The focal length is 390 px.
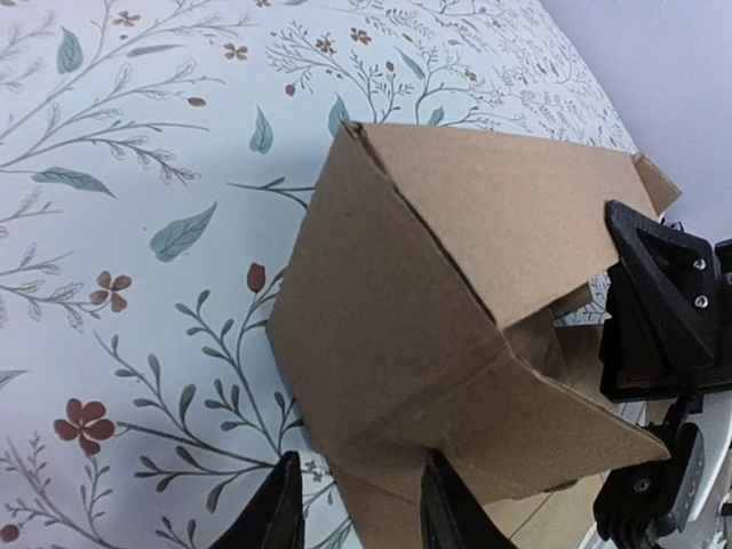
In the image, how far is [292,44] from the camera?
19.3 cm

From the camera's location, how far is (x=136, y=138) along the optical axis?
0.134 metres

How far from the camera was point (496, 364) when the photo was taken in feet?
0.222

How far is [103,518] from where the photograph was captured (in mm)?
88

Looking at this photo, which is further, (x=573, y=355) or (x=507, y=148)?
(x=573, y=355)

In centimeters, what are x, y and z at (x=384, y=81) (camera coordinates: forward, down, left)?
(22.1, -11.5, -1.4)

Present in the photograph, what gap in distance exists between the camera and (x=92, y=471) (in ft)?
0.304

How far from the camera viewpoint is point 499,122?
0.277 meters

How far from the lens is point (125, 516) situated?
0.093 metres

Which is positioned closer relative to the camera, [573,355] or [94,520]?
[94,520]

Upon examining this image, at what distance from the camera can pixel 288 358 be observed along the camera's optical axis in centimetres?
12.9

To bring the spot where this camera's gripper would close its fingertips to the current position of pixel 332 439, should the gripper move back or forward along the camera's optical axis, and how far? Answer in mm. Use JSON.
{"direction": "forward", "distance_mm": 27}

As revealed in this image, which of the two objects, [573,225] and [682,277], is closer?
[573,225]

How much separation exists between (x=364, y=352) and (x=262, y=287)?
0.210 feet

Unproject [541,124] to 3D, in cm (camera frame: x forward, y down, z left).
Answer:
(32.3, -13.6, -16.8)

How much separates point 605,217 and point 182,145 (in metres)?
0.168

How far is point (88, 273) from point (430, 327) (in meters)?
0.114

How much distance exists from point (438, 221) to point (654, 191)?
0.744 feet

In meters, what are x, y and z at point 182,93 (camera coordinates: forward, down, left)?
(0.150, -0.078, 0.080)

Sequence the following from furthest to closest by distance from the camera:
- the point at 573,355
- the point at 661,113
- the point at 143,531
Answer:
the point at 661,113
the point at 573,355
the point at 143,531

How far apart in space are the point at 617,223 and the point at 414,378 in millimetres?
100

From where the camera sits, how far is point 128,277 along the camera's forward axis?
0.119 metres

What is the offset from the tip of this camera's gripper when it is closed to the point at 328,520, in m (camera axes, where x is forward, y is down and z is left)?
(0.034, 0.043, 0.013)

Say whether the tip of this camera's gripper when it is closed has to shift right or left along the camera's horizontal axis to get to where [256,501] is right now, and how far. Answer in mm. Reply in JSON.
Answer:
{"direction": "left", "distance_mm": 22}

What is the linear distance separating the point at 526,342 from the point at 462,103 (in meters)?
0.170

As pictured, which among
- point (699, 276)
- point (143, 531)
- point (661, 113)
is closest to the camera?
point (143, 531)

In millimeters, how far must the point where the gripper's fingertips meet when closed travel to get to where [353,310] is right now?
43
